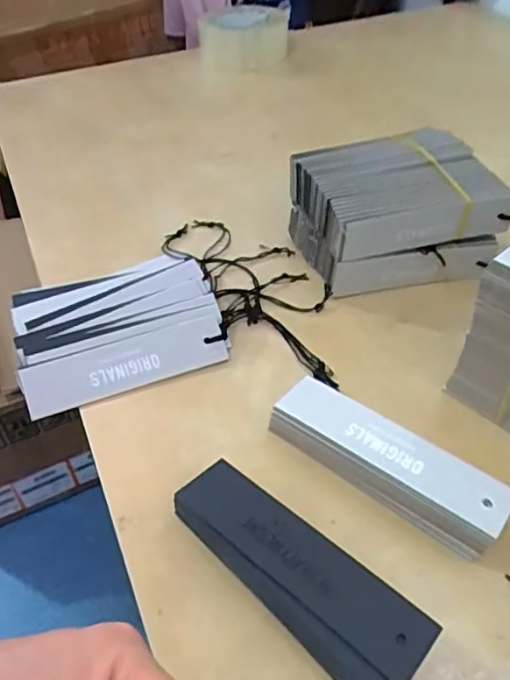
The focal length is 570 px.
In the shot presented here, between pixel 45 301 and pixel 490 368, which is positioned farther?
pixel 45 301

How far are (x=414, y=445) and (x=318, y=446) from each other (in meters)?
0.050

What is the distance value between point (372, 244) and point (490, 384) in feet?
0.410

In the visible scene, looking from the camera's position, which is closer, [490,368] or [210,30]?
[490,368]

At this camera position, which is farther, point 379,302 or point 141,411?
point 379,302

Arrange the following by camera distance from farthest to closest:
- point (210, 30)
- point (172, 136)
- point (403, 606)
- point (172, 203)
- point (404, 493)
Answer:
point (210, 30) → point (172, 136) → point (172, 203) → point (404, 493) → point (403, 606)

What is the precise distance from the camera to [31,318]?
1.279 ft

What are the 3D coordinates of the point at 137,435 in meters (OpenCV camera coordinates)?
(-0.070, 0.057, 0.335)

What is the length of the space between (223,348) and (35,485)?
2.706 ft

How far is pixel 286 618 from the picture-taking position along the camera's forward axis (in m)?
0.245

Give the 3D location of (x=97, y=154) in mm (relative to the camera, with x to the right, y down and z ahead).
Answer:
(-175, -206, 637)

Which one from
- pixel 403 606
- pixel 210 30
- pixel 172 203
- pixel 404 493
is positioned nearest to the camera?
pixel 403 606

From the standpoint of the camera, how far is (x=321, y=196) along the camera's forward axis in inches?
15.58

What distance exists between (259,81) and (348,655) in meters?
0.677

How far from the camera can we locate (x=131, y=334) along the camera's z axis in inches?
14.66

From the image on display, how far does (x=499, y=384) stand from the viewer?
325 mm

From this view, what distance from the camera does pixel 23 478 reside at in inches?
40.17

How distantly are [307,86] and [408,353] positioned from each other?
1.296 feet

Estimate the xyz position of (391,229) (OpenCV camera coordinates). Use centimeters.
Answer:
(9.2, -7.5, 39.1)

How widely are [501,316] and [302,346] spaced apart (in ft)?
0.434

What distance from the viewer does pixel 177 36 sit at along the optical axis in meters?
0.839

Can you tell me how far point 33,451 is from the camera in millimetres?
994

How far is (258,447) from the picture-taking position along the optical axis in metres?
0.331
